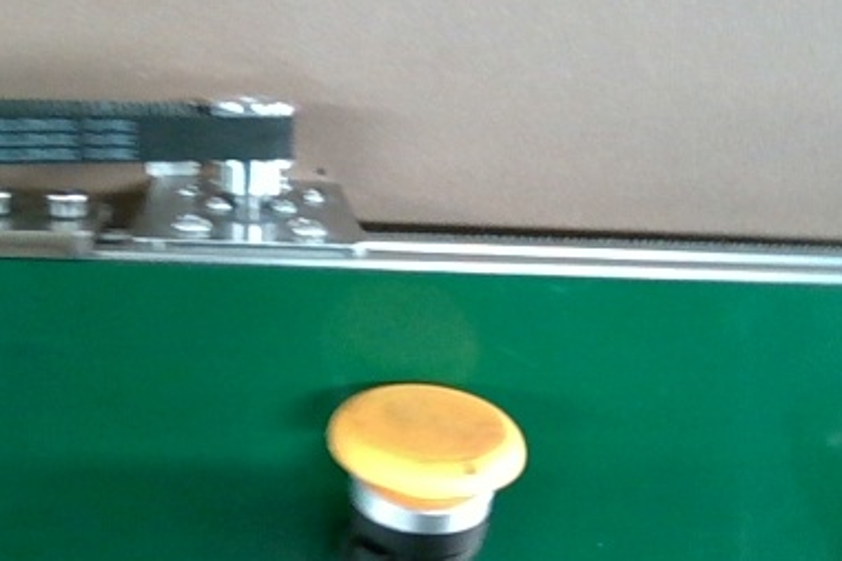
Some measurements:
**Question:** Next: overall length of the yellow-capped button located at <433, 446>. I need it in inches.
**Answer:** 1.7

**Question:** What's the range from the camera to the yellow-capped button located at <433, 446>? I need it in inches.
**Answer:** 7.1

